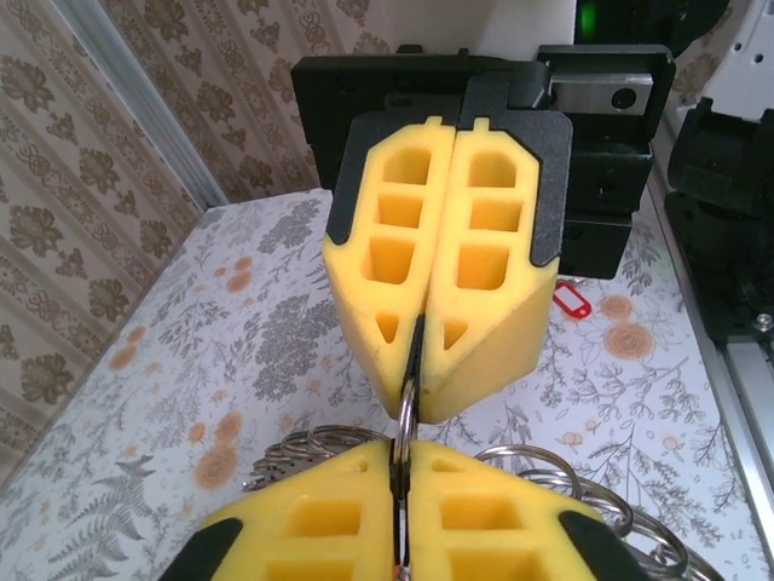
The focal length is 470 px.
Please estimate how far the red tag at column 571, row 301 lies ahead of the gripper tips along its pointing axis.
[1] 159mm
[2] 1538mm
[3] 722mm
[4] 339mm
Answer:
4
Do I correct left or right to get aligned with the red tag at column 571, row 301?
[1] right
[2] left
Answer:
1
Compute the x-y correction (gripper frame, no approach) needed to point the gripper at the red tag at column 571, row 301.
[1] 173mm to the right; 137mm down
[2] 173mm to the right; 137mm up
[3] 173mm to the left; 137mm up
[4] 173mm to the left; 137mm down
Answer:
1
